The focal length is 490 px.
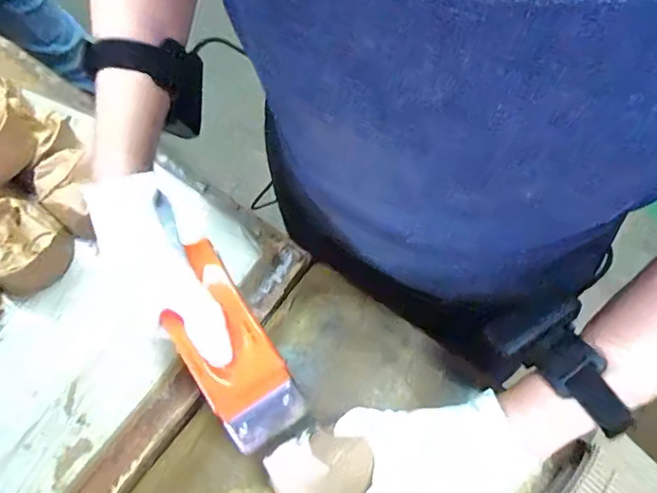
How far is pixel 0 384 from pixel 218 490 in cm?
22.1

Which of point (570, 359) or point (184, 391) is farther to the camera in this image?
point (184, 391)

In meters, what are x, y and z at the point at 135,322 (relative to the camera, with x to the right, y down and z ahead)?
(-0.178, 0.070, 0.462)

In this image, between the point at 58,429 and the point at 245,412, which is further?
the point at 58,429

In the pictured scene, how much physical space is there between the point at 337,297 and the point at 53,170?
11.69 inches

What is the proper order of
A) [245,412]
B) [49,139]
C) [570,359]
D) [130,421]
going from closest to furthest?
[570,359] < [245,412] < [130,421] < [49,139]

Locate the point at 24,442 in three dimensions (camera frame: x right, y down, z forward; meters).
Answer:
(-0.260, 0.168, 0.437)

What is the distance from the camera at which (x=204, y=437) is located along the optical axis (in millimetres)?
429

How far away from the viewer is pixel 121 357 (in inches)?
17.91

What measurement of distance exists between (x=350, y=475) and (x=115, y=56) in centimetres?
33.5

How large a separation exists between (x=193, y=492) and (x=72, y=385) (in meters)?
0.145

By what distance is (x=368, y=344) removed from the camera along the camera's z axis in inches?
18.24

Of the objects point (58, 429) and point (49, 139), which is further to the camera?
point (49, 139)

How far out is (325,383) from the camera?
1.476ft

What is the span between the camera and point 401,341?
0.464 m

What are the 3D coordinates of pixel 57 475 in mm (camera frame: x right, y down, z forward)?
(-225, 190, 424)

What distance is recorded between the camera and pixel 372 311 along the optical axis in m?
0.477

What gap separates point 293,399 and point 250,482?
0.106m

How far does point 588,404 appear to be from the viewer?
0.308 meters

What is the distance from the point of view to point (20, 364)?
0.462 meters

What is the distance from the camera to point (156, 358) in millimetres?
453

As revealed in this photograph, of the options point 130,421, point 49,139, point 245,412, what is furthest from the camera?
point 49,139

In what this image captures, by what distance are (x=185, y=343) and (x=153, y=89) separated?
0.187m
